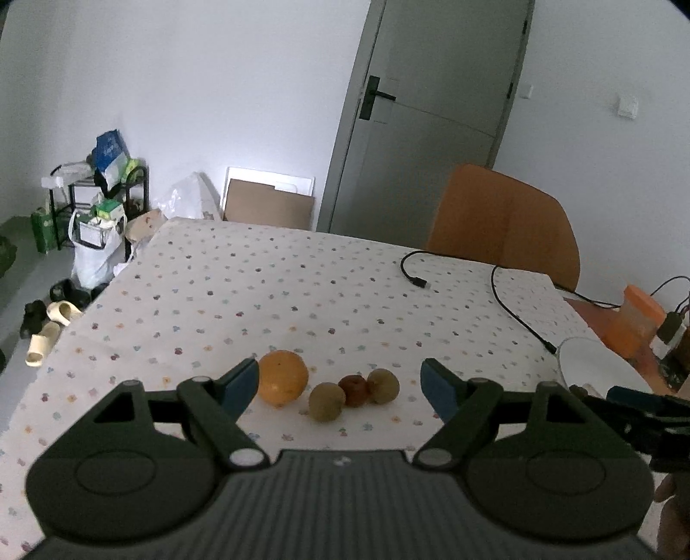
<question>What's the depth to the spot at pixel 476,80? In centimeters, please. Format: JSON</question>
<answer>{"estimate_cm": 132.1}</answer>
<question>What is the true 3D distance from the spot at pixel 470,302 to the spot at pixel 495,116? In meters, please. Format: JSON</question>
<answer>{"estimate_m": 1.548}</answer>
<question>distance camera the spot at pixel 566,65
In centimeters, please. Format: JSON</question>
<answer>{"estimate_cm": 92.8}</answer>
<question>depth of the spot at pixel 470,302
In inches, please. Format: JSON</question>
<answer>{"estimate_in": 16.2}</answer>
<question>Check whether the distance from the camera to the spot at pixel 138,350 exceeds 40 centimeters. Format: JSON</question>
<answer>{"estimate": false}</answer>
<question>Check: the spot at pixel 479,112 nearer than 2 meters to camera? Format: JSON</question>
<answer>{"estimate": true}</answer>
